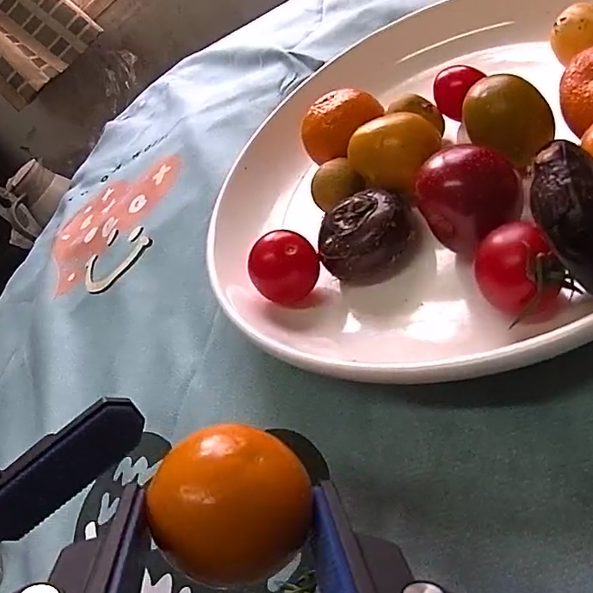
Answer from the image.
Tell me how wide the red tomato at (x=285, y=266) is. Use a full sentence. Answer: To fit around the red tomato at (x=285, y=266), the fingers should spread 30 mm.
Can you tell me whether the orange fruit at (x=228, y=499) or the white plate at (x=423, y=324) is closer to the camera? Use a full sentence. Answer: The nearer to the camera, of the orange fruit at (x=228, y=499) and the white plate at (x=423, y=324), is the orange fruit.
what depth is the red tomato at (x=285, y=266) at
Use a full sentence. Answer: The red tomato at (x=285, y=266) appears at a camera distance of 209 mm.
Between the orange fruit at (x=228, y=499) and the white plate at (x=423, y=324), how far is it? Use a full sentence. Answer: The straight-line distance between the white plate at (x=423, y=324) and the orange fruit at (x=228, y=499) is 112 mm.
